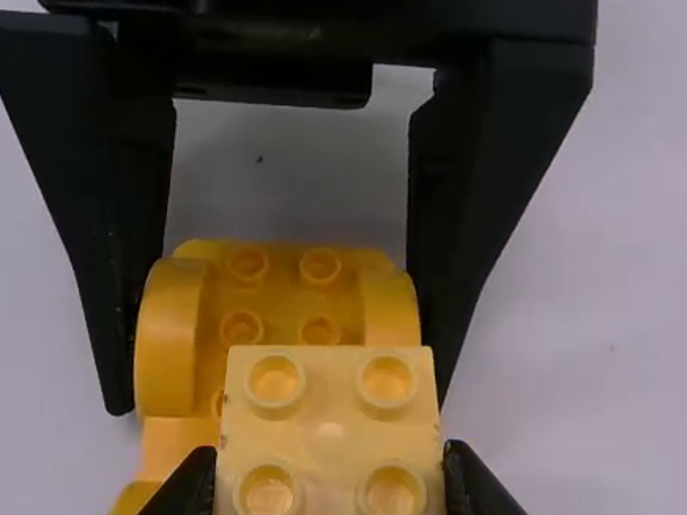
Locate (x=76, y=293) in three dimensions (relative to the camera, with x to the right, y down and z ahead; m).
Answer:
(-0.068, 0.009, 0.154)

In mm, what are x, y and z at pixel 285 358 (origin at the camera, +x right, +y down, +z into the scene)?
(-9, 15, 93)

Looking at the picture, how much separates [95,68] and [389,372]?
0.224 feet

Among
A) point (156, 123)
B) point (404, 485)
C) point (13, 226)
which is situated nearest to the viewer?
point (404, 485)

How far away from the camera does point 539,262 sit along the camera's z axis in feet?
0.564

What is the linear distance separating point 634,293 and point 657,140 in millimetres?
60

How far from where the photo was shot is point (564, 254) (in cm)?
17.4

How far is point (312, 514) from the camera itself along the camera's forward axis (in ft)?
0.267

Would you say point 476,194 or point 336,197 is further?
point 336,197

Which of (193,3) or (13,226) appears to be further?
(13,226)

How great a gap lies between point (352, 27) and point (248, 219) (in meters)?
0.077

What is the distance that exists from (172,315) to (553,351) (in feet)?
0.316

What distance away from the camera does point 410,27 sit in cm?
10.3

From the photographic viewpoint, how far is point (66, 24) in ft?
0.318

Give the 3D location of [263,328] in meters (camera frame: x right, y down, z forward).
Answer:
(-0.016, 0.015, 0.128)

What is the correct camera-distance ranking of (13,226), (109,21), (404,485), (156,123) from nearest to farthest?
(404,485) → (109,21) → (156,123) → (13,226)

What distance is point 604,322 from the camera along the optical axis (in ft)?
0.539

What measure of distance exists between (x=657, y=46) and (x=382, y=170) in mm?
122

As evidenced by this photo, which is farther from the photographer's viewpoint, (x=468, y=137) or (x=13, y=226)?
(x=13, y=226)

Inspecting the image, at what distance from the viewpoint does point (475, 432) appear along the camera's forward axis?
5.74 inches

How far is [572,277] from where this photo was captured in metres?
0.170

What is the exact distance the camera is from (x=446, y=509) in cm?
8.3

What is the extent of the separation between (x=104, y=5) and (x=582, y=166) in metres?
0.146
